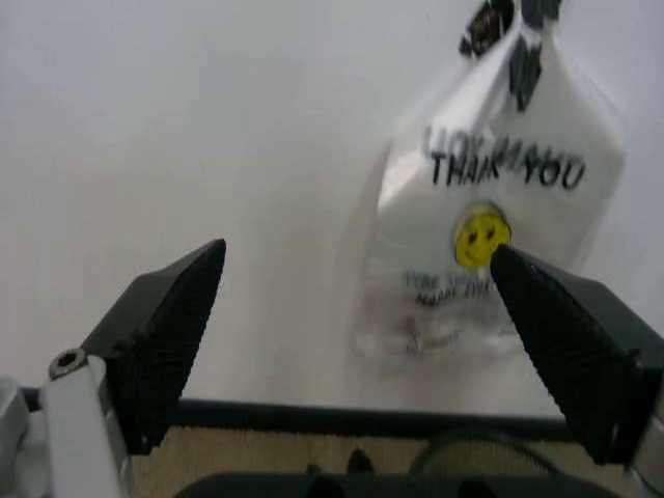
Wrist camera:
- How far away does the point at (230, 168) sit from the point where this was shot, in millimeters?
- 449mm
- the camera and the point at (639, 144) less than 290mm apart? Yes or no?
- no
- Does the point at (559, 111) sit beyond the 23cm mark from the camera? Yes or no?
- yes
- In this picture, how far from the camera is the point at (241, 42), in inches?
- 15.5in
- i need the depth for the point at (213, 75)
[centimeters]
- 40.4cm
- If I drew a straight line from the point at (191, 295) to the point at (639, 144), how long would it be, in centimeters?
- 61.7cm
